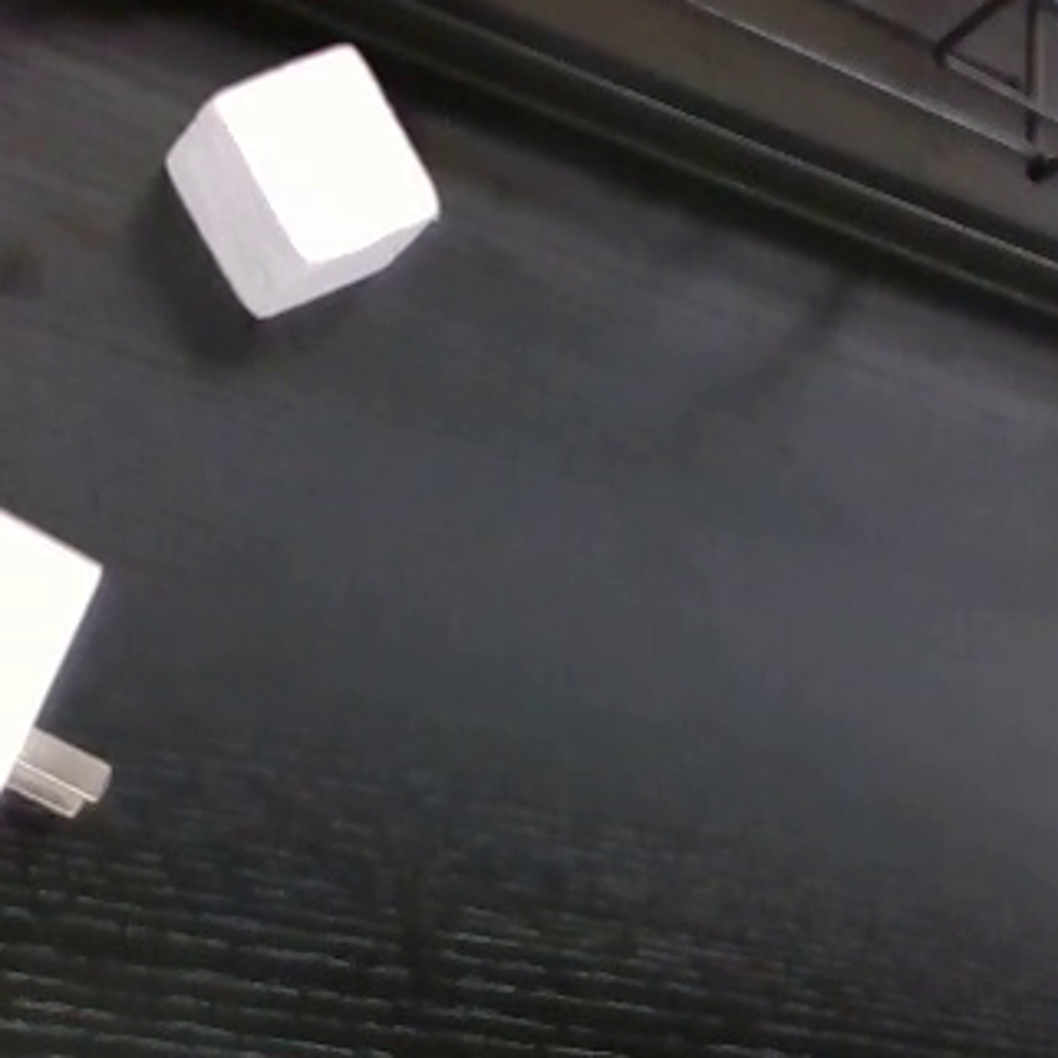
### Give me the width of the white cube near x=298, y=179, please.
about 4.5 cm

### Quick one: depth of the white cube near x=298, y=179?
about 37.4 cm

